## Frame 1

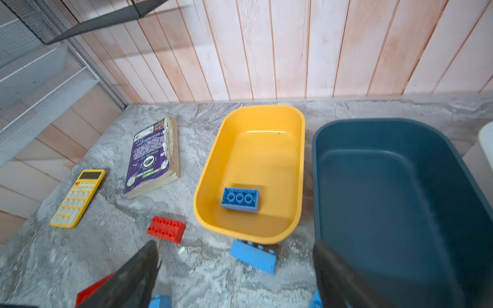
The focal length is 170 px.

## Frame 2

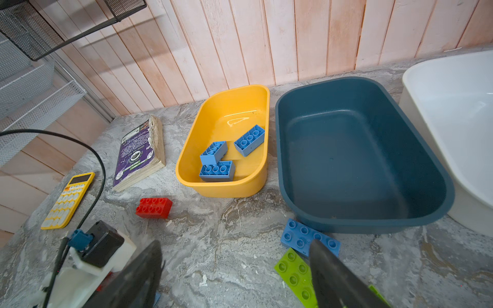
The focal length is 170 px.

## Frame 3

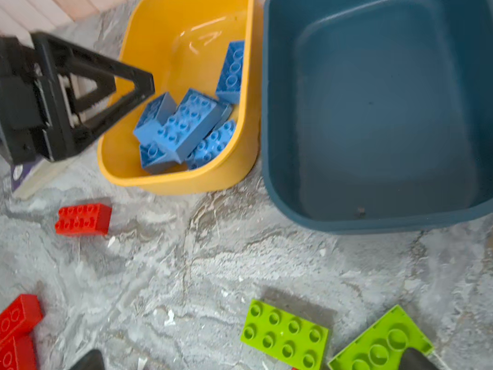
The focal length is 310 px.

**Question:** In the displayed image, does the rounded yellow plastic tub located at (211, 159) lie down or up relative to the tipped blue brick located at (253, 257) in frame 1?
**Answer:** Up.

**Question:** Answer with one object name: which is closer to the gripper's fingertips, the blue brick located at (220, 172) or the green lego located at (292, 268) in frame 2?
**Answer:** The green lego.

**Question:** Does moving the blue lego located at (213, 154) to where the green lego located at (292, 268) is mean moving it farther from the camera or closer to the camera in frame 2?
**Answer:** Closer.

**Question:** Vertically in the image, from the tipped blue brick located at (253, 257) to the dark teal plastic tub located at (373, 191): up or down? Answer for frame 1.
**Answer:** Up.

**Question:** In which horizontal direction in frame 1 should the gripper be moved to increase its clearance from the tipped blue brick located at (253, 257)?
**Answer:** Left.

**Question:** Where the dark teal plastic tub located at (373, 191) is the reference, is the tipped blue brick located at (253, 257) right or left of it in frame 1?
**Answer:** Left.

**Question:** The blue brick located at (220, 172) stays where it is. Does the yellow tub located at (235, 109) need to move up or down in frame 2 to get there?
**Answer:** Down.

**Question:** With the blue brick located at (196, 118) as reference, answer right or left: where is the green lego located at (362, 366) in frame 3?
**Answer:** Right.

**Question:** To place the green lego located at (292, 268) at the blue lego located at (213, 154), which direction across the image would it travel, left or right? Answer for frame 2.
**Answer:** Left.

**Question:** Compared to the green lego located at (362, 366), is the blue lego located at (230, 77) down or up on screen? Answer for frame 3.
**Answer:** Up.

